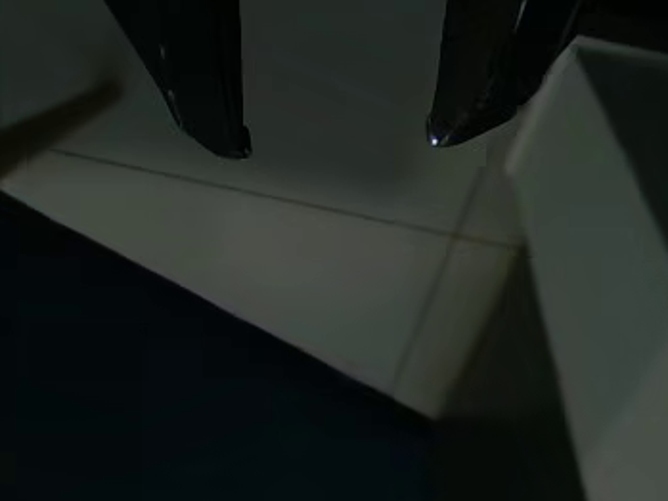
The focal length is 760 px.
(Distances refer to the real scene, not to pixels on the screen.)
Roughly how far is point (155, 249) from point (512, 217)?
1.297 ft

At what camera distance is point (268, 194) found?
2.671 ft

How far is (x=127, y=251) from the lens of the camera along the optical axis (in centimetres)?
86.2

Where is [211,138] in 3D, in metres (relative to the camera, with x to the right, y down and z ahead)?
(-0.017, -0.015, 0.104)

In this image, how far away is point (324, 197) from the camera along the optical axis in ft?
2.680

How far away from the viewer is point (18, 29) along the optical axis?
734mm

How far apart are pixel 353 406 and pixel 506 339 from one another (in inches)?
8.96

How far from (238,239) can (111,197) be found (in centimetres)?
14.6

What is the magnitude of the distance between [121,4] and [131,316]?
0.864 m

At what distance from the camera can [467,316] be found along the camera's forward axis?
35.99 inches

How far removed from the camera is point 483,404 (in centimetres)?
91.7

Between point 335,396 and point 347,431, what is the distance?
58 mm

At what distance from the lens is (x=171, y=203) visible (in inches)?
32.34

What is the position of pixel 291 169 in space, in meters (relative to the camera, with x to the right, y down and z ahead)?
(-0.046, -0.085, 0.798)

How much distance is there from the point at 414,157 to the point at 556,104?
0.475 feet

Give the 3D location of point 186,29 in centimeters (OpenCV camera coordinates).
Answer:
(-1.5, -2.3, 7.7)

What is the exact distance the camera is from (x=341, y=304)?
898mm

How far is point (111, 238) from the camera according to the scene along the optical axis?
851mm
